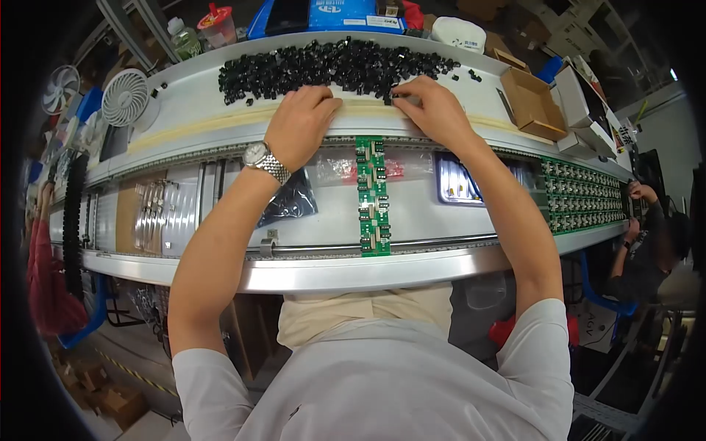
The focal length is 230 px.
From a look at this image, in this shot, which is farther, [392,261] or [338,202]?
[338,202]

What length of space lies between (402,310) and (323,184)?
32.6cm

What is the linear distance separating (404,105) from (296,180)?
0.24 metres

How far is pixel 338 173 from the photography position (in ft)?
1.36

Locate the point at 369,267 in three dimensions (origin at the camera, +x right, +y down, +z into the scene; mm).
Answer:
(8, 67, 309)

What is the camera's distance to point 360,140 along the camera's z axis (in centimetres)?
34.0

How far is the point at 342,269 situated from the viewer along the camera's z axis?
30.5cm

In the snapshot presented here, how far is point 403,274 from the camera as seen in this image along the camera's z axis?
0.31 meters

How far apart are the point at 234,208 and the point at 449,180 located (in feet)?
1.28

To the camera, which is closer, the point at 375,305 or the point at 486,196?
the point at 486,196

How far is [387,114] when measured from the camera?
342 mm

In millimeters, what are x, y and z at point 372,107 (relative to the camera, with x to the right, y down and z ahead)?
(14, -182, 336)

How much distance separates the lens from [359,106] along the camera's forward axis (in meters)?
0.33

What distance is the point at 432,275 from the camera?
12.48 inches

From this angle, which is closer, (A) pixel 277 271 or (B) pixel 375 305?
(A) pixel 277 271

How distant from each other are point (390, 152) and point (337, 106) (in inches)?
6.34

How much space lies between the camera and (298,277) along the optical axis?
29.7 cm

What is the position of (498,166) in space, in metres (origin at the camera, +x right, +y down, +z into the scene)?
(0.187, -0.073, 0.268)

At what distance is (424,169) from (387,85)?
18.6 cm

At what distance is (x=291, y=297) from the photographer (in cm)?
48.1

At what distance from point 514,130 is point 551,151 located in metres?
0.13
